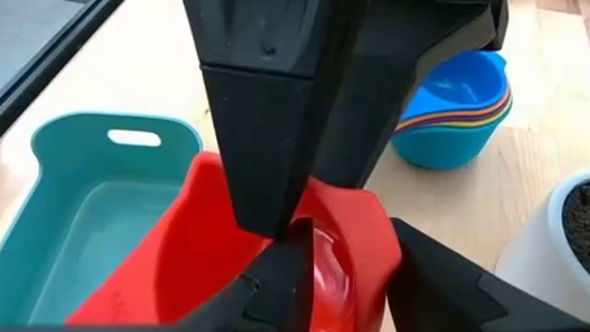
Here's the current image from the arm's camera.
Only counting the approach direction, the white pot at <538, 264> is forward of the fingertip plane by 9.2 cm.
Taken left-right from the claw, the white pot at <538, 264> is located 10.9 cm right.
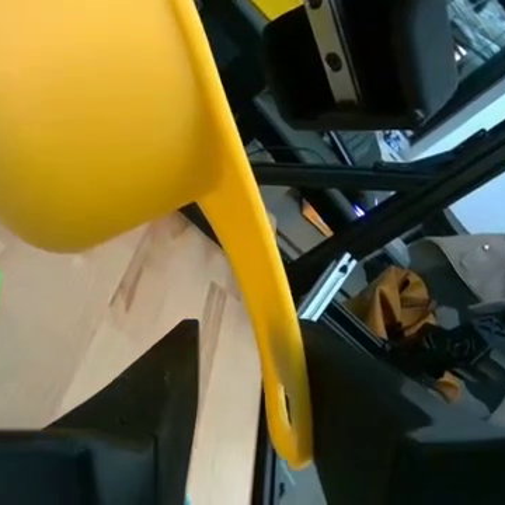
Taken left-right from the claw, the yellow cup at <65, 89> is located 3.3 cm left.
